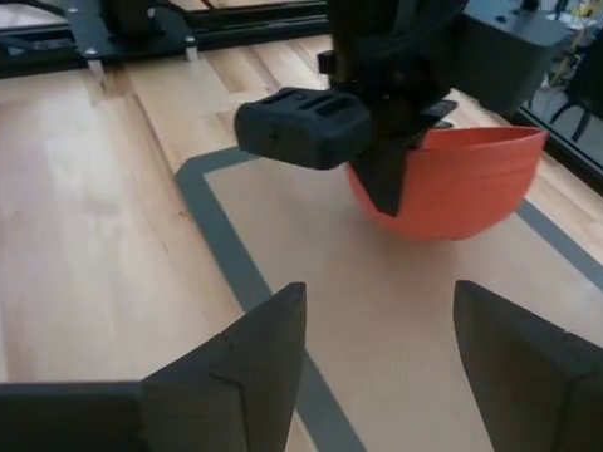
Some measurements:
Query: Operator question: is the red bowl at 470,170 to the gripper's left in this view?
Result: no
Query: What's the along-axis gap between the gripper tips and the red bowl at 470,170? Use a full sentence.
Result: The remaining forward travel before the fingers are even with the red bowl at 470,170 is 149mm.
